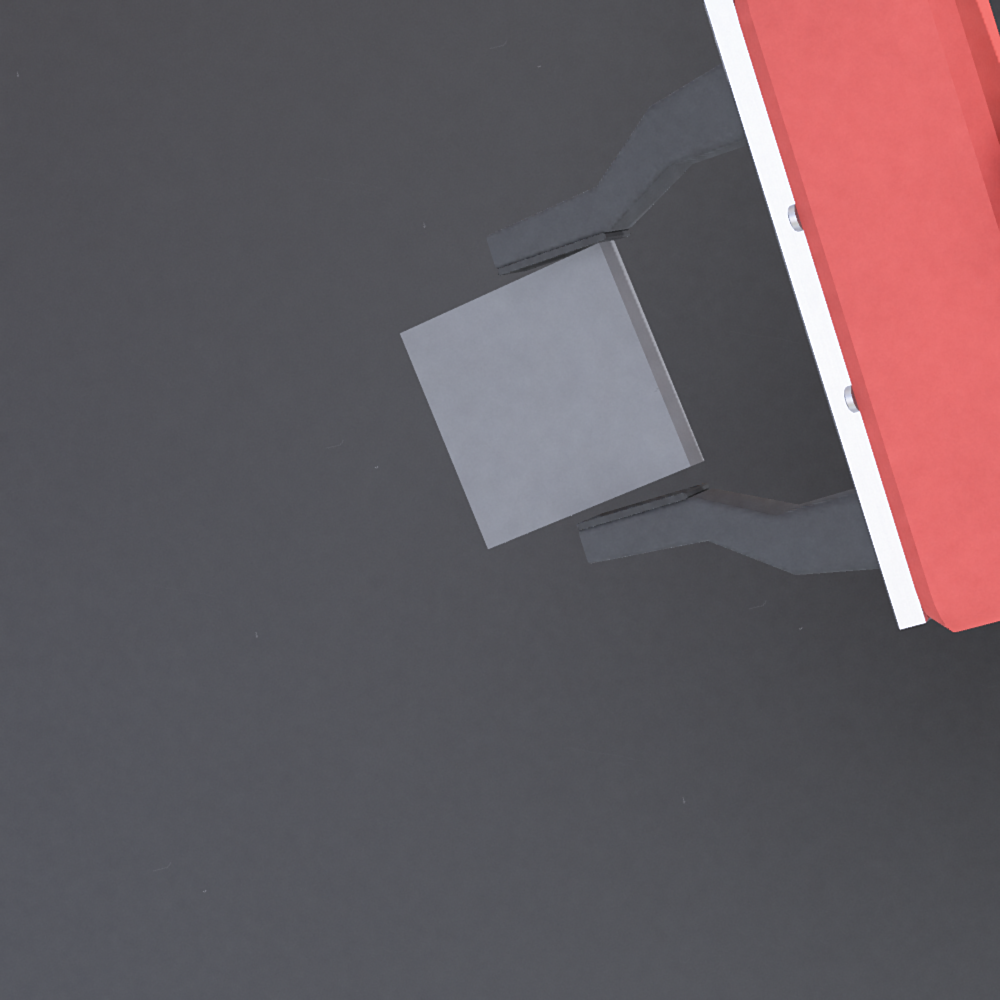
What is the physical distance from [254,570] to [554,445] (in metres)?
0.984

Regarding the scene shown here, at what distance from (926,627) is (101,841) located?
1.503 ft

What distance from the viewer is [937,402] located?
485 mm

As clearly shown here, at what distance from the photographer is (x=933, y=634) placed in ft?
4.882

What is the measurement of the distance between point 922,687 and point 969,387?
101.8 centimetres

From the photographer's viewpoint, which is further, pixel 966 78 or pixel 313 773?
pixel 313 773

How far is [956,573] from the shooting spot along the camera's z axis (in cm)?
48.8

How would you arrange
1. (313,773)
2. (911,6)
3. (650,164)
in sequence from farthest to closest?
(313,773)
(650,164)
(911,6)

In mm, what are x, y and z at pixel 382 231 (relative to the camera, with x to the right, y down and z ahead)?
(-65, -150, 1536)

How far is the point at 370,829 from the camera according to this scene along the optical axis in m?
1.473

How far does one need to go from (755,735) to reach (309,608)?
0.250m

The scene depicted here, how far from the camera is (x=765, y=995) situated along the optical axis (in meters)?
1.453

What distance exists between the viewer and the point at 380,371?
1521 millimetres

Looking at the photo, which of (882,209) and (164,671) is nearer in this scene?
(882,209)

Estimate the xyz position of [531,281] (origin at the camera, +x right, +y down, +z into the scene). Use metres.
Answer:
(0.006, -0.042, 0.525)

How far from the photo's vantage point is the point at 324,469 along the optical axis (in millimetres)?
1511

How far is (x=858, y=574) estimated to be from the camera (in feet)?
4.905

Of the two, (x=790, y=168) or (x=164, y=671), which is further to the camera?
(x=164, y=671)

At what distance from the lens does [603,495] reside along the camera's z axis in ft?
1.725

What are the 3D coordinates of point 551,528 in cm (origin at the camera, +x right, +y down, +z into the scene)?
(2.8, 1.6, 150.3)

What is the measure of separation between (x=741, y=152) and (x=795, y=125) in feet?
3.494

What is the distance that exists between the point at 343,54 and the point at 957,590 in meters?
1.114

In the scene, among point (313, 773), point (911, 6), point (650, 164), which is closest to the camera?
point (911, 6)
